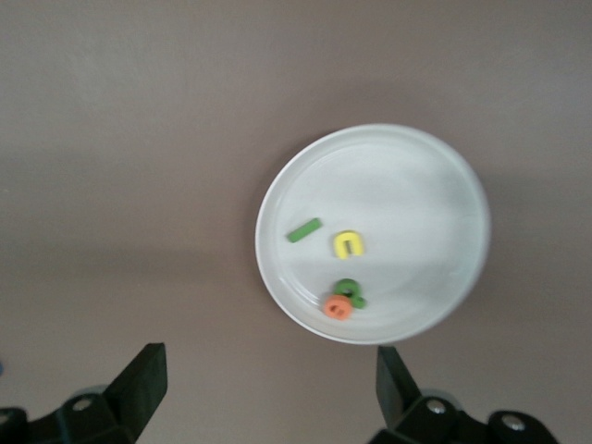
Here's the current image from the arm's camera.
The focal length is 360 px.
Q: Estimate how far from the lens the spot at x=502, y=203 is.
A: 32.2 cm
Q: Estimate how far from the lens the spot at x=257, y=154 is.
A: 31.4 cm
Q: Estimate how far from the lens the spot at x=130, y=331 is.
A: 36.6 cm
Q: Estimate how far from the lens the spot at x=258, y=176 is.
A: 31.9 cm
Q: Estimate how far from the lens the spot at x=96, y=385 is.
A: 38.5 cm
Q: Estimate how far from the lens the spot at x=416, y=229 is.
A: 32.4 cm
